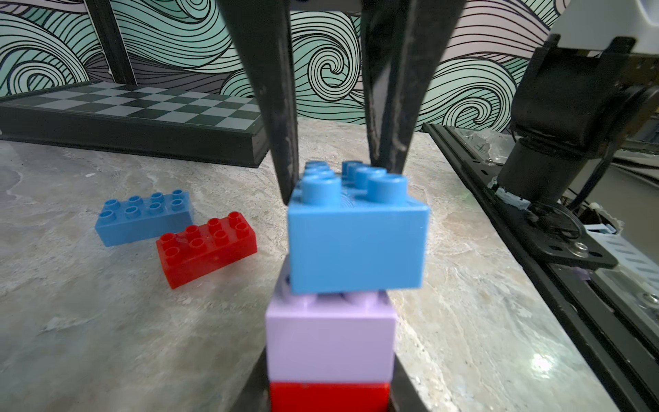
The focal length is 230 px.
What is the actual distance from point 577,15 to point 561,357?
25.7 cm

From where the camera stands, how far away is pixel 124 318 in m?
0.14

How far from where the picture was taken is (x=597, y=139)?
0.20 metres

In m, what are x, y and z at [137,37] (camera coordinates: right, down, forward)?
(-0.429, -0.368, 0.525)

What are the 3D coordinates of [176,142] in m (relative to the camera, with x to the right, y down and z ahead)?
(-0.191, -0.081, 0.297)

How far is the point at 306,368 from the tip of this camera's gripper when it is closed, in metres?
0.03

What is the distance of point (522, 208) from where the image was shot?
26.1cm

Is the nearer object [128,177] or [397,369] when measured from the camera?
[397,369]

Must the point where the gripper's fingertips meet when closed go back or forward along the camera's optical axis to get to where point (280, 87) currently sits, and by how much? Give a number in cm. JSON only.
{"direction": "back", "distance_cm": 2.9}

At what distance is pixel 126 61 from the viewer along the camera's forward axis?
546 mm

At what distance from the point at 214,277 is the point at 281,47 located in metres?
0.15

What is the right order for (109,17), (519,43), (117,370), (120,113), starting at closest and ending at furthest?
(117,370) → (120,113) → (519,43) → (109,17)

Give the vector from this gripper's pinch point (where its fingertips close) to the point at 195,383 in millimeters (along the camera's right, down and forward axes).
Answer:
(-67, 33, 23)

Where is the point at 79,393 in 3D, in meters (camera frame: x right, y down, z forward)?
(-0.120, 0.084, 0.112)

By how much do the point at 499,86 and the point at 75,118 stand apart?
2.369ft

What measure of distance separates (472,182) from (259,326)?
0.33 metres

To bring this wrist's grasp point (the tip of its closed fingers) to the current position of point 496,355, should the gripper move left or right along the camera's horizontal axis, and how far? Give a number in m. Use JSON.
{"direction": "right", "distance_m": 0.107}

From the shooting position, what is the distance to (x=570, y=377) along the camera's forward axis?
0.14 m

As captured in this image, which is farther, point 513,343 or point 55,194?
point 55,194

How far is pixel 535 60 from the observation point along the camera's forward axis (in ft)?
0.73

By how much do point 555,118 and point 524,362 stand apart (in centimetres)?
20.3

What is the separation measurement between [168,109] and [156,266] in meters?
0.26

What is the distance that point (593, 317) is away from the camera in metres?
0.17

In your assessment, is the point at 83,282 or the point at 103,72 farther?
the point at 103,72

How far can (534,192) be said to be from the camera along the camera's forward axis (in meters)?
0.25

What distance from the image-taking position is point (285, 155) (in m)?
0.07

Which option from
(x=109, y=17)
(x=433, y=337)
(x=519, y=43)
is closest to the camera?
(x=433, y=337)
